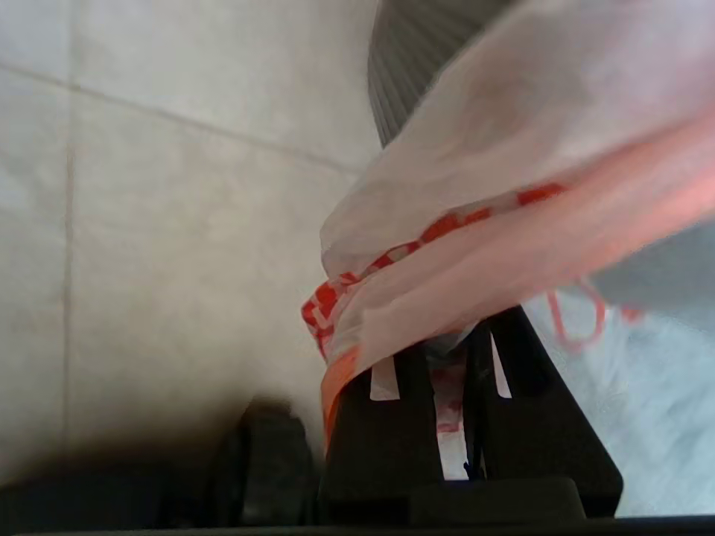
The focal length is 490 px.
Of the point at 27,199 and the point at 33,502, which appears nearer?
the point at 27,199

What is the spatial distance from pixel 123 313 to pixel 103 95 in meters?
0.190

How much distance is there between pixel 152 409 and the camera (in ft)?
1.665

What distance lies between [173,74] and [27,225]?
0.170 m

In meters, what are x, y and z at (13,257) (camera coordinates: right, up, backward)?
(-0.269, 0.008, -0.399)

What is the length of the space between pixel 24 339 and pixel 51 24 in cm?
26.9

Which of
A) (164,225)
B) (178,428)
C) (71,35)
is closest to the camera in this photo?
(71,35)

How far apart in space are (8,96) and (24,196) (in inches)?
2.88

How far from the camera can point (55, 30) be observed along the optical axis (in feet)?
1.020

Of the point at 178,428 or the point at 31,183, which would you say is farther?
the point at 178,428

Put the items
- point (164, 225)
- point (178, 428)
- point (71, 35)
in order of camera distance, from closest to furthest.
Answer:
point (71, 35) < point (164, 225) < point (178, 428)

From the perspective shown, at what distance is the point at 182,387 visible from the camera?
1.632 feet

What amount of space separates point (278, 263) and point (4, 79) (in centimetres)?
21.8

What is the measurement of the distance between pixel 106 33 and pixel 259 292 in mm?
222

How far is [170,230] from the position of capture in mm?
399

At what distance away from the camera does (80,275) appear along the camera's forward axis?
414 millimetres

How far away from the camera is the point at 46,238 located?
393mm

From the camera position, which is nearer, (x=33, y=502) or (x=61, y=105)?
(x=61, y=105)

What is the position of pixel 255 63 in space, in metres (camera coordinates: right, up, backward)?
(-0.068, 0.136, -0.331)

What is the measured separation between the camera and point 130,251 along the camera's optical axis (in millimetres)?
406

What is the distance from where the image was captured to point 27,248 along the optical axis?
0.396 m

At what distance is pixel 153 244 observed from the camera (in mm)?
405

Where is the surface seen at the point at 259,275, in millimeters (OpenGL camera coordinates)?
(-85, -7, -432)
